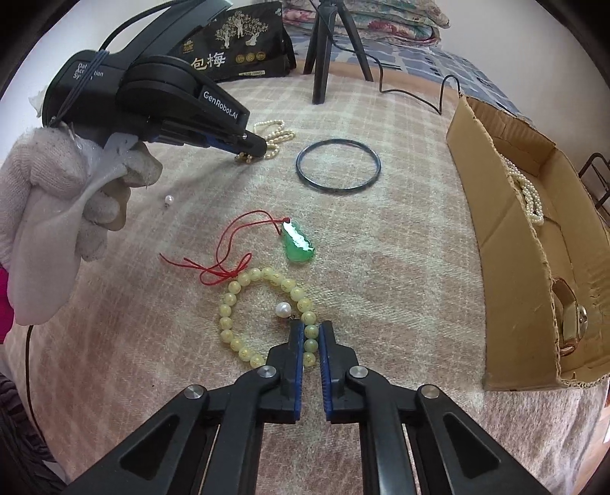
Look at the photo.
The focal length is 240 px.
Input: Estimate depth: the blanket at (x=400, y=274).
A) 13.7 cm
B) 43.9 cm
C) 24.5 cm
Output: A
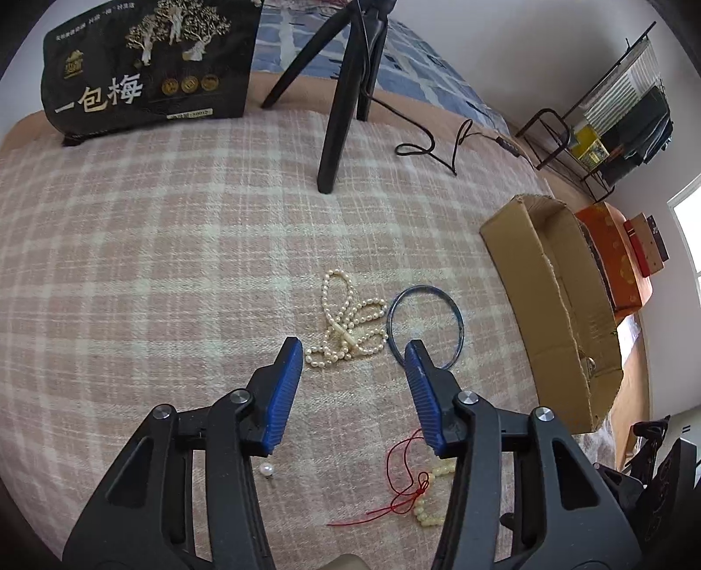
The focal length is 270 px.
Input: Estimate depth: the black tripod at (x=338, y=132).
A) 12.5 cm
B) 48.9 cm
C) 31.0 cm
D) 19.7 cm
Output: D
